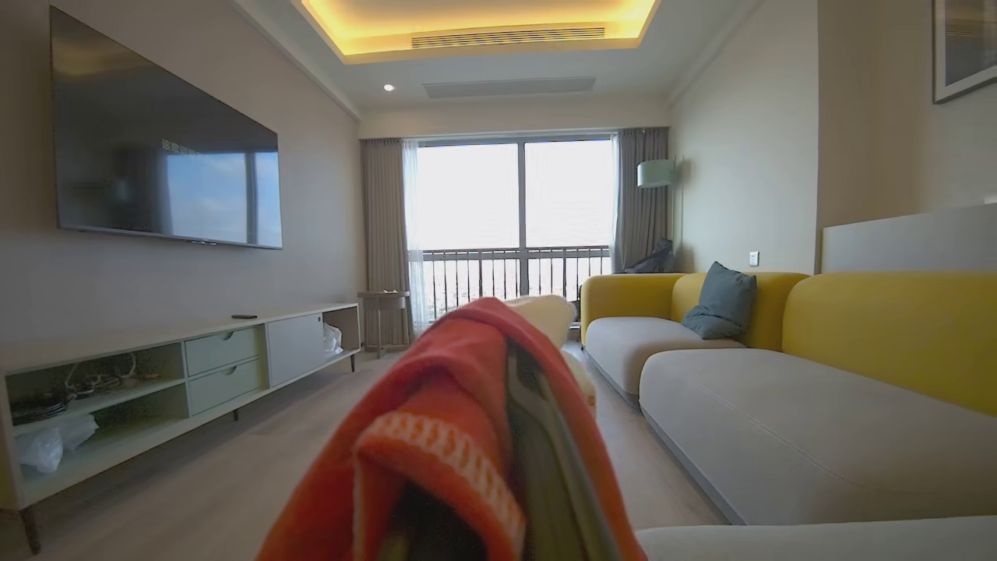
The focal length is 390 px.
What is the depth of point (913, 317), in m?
1.024
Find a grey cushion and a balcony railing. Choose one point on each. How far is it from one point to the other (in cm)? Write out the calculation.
Grey cushion: at (718, 318), depth ≈ 180.1 cm
Balcony railing: at (469, 273), depth ≈ 380.0 cm
Difference in the image plane ≈ 134.2 cm
Depth difference = 380.0 − 180.1 = 199.9 cm
Distance = √(difference in the image plane² + depth difference²) = √(134.2² + 199.9²) = 240.8 cm
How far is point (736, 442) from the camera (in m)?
0.918
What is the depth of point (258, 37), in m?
2.210
